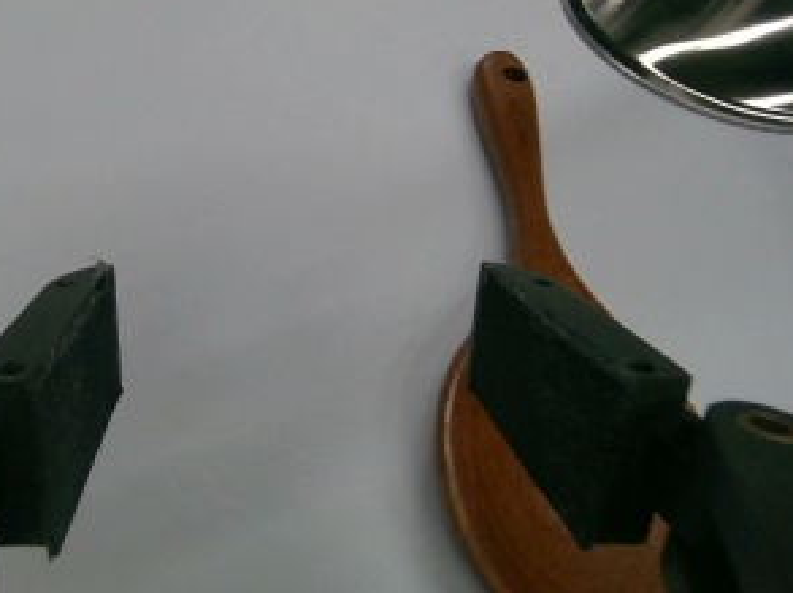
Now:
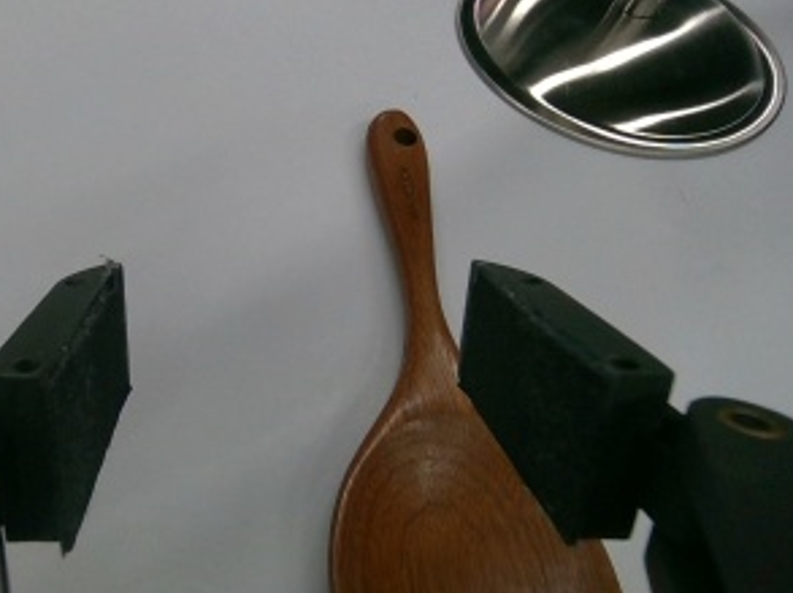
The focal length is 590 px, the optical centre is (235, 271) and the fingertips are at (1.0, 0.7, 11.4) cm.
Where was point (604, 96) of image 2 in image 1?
[716, 69]
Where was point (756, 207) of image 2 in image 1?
out of view
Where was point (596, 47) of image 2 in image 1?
[709, 21]
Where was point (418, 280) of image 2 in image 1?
[528, 196]
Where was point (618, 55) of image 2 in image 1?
[731, 32]
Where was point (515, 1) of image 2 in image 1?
out of view
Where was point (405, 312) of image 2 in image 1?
[510, 227]
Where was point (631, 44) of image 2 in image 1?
[745, 22]
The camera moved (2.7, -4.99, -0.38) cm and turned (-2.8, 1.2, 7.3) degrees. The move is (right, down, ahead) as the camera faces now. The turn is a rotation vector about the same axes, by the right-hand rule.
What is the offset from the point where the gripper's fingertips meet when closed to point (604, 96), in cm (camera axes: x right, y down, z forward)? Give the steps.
Same point in image 1: (716, 69)
Lens distortion: small
Without the rotation = (716, 69) rotated by (2.8, -1.2, -7.3) degrees = (674, -20)
Disparity in y = -20 - 96 = -116 px
Pixels from centre = -20 - 271 = -291 px
Depth = (focal length * move down - pixels from centre * move ahead) / disparity = (590 * (-4.99) - (-291) * (-0.38)) / (-116) = (-2944.1 - 110.58) / (-116) = -3054.68 / (-116) = 26.3 cm
Right of the camera ~ 16.6 cm
Down from the camera ~ -7.9 cm
Offset = (right, down, depth) - fingertips = (16.6, -7.9, 26.3) - (1.0, 0.7, 11.4) = (15.6, -8.6, 14.9) cm
Is that point where the fingertips would close? no
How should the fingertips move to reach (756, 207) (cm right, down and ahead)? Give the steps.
Same point in image 1: out of view, so can't triangulate
Estimated depth ~ 23.0 cm
Right of the camera ~ 20.5 cm
Down from the camera ~ -2.5 cm
Offset = (right, down, depth) - fingertips = (20.5, -2.5, 23.0) - (1.0, 0.7, 11.4) = (19.5, -3.2, 11.6) cm
Is that point where the fingertips would close? no
